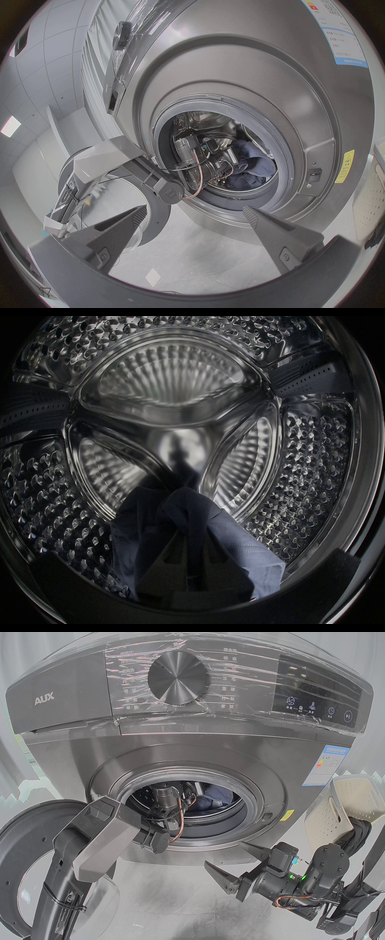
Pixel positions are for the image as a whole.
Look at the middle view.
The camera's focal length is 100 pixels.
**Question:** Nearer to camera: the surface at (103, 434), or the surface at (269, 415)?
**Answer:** The surface at (103, 434)

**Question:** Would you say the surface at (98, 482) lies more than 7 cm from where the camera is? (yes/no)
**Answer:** Yes

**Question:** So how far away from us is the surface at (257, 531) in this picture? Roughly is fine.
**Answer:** 21 cm

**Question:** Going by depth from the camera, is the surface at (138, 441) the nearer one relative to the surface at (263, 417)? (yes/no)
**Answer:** Yes

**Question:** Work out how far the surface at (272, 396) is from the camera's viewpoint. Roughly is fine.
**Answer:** 17 cm

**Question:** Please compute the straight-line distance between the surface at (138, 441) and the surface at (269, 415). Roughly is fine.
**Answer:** 28 cm

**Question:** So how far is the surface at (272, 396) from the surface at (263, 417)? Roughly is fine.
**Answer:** 6 cm

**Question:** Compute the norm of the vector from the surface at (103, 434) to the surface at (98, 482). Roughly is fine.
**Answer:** 9 cm

